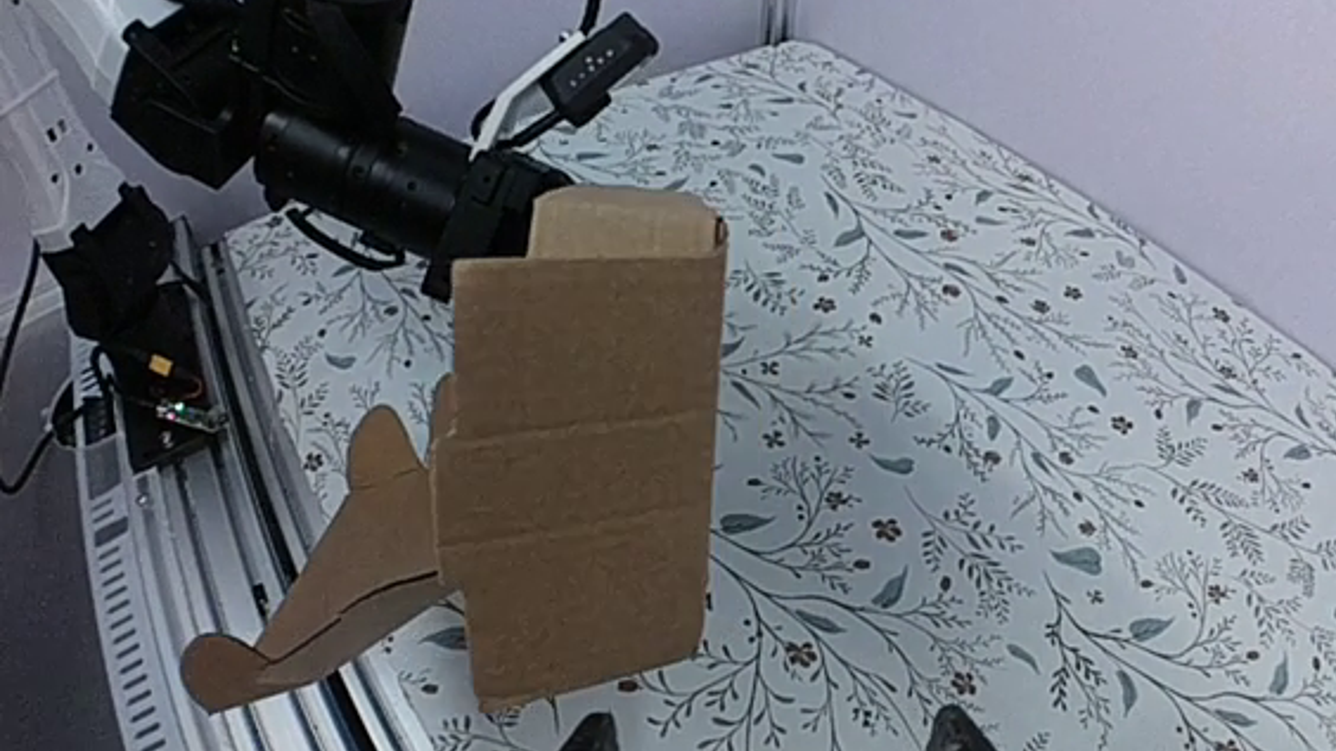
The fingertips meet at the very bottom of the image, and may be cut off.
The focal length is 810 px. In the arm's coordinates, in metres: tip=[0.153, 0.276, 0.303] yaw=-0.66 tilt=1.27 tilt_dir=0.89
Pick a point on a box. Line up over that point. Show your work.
Box: pixel (581, 453)
Where the gripper would land: below the image
Offset right in the image ~ -0.042 m
Offset up in the image ~ 0.092 m
Image right, in the arm's axes = (cos(yaw), sin(yaw)) = (cos(-0.66), sin(-0.66)) = (0.790, -0.613)
Image up, in the arm's axes = (-sin(yaw), cos(yaw)) = (0.613, 0.790)
Move = offset right * image right + offset up * image up = -0.042 * (0.790, -0.613) + 0.092 * (0.613, 0.790) = (0.023, 0.098) m
Goal = tip + move = (0.153, 0.276) + (0.023, 0.098) = (0.176, 0.374) m
Length of the move = sqrt(0.023**2 + 0.098**2) = 0.101 m
Lined up before the move (within 0.02 m)? 0.101 >= 0.02, so no
